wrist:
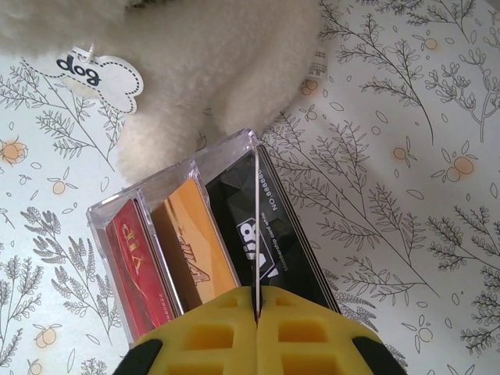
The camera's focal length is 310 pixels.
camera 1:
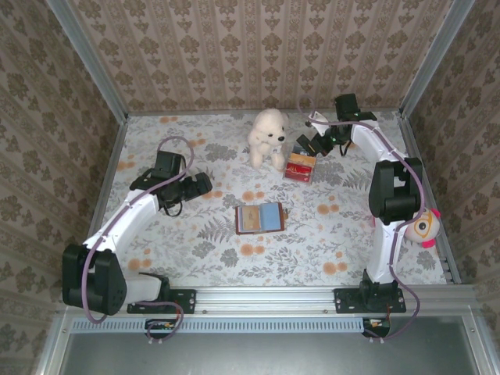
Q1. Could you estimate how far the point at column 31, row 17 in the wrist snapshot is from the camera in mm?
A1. about 70mm

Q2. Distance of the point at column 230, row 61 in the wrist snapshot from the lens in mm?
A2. about 143mm

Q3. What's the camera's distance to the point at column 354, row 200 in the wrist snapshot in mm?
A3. about 204mm

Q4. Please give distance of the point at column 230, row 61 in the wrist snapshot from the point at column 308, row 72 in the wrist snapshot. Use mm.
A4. about 72mm

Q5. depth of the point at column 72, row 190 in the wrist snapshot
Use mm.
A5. about 216mm

